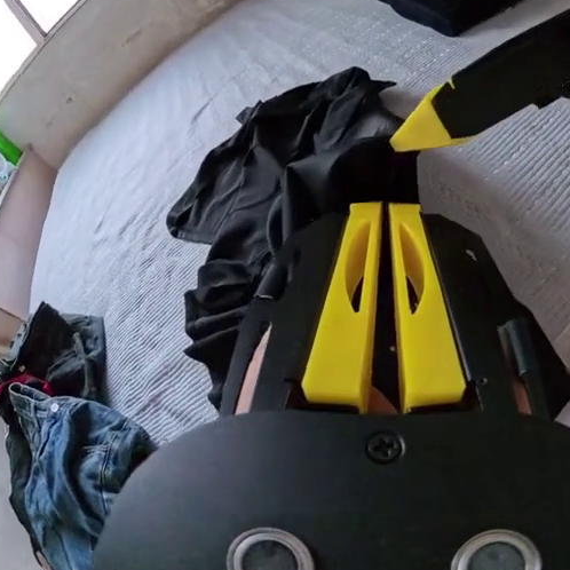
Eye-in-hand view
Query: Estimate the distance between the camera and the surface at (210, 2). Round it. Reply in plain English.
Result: Depth: 167 cm.
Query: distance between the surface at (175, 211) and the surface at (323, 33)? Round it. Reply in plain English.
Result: About 73 cm.
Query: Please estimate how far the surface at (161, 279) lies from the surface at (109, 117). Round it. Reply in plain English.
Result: They're about 182 cm apart.
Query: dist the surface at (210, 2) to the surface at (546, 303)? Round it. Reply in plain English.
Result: Around 251 cm.
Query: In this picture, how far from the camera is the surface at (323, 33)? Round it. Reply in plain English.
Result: The surface at (323, 33) sits about 84 cm away.
